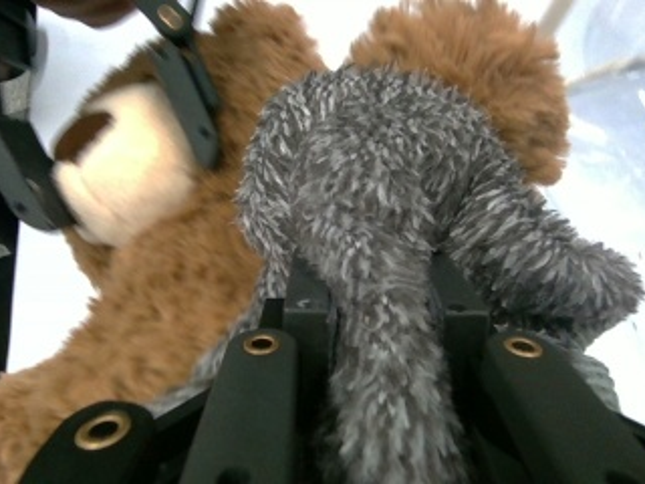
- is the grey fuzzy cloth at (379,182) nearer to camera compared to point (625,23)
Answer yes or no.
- Yes.
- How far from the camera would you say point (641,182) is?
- It's about 25 centimetres away.
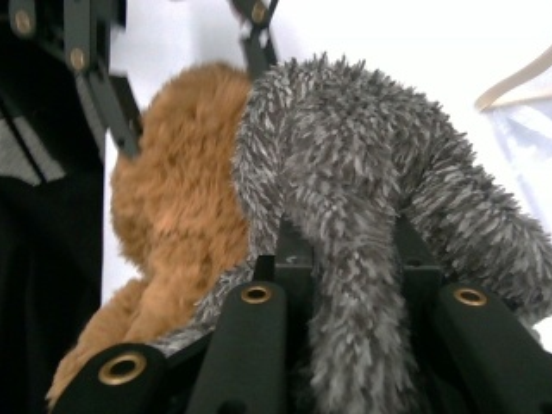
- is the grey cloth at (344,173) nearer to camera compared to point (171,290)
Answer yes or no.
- Yes.
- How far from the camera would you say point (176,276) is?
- It's about 17 centimetres away.
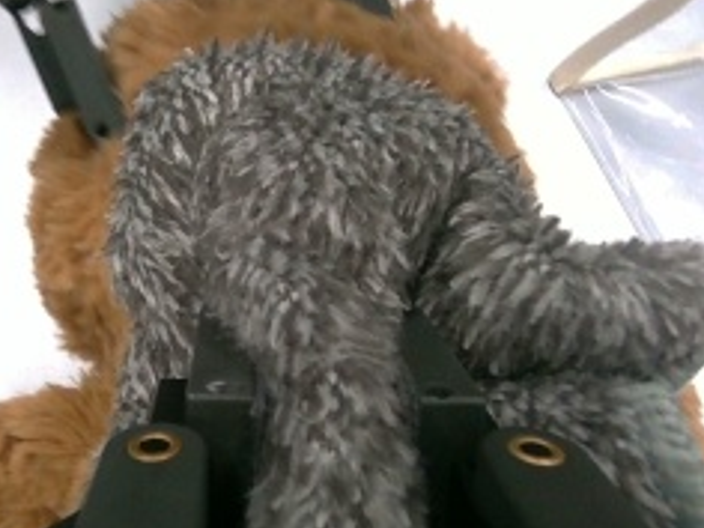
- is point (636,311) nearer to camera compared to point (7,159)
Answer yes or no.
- Yes.
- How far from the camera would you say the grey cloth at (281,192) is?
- It's about 9 centimetres away.
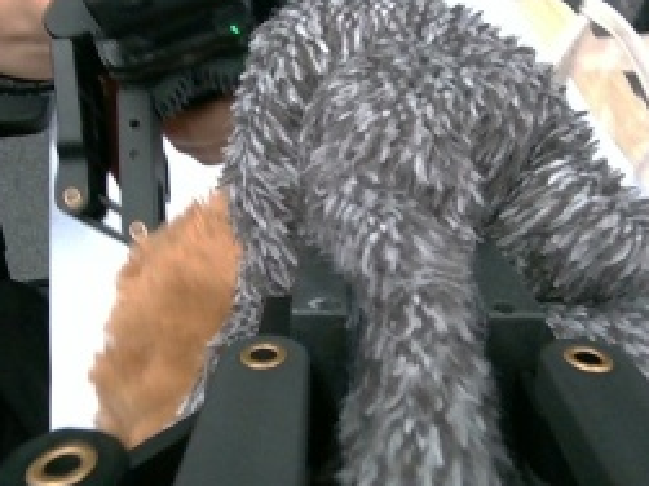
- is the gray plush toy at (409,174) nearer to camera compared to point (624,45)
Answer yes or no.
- Yes.
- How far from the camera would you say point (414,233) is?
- It's about 8 centimetres away.
